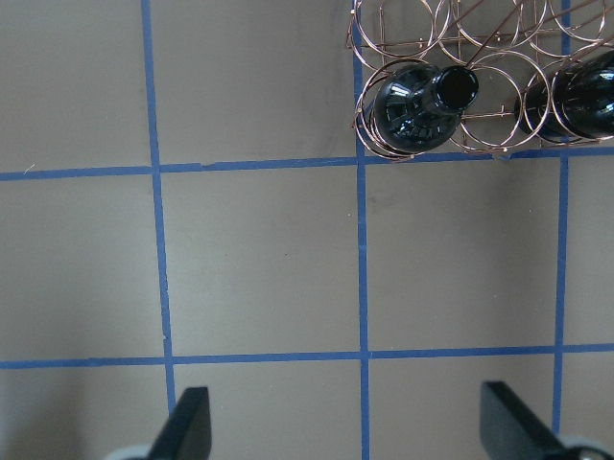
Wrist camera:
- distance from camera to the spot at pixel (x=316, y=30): 509 millimetres
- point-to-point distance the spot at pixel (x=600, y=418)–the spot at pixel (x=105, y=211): 667 millimetres
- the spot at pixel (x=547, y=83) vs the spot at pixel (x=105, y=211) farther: the spot at pixel (x=105, y=211)
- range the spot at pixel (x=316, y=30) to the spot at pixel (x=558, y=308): 441 millimetres
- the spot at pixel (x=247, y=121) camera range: 522 millimetres
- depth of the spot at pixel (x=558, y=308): 540 millimetres
